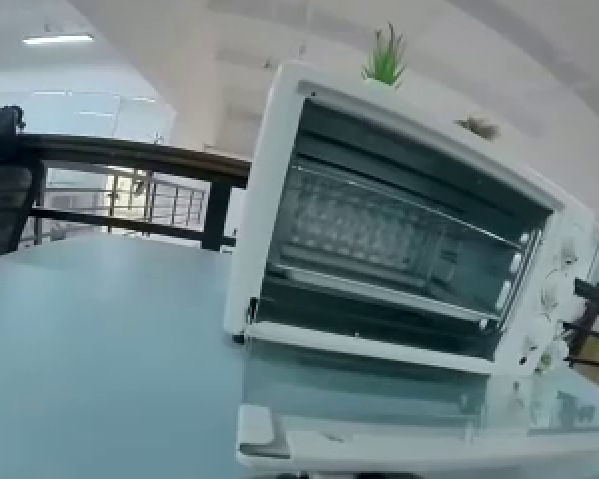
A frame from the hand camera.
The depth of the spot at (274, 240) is 0.281 m.
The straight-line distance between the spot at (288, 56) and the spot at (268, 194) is 4.766 m.
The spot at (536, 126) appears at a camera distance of 3.881 m.
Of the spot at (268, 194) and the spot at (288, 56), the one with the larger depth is the spot at (288, 56).
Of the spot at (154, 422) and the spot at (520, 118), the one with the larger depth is the spot at (520, 118).
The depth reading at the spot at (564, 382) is 0.397 m.
